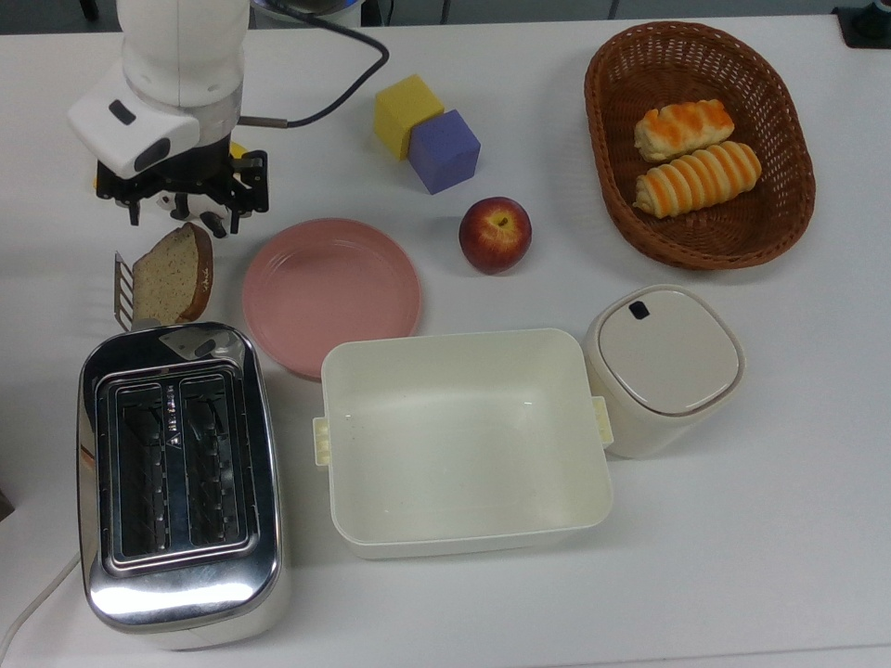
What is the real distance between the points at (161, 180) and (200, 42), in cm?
19.4
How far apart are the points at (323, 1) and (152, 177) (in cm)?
21.7
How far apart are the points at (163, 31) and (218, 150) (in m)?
0.149
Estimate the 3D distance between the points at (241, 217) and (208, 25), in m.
0.275
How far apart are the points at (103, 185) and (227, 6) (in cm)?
25.9
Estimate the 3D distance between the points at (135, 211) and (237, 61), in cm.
23.0
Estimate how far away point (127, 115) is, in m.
0.596
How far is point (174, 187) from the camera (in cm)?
73.5
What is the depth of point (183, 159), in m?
0.657
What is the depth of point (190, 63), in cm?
55.2
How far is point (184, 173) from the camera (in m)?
0.674
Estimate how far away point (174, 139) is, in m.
0.608
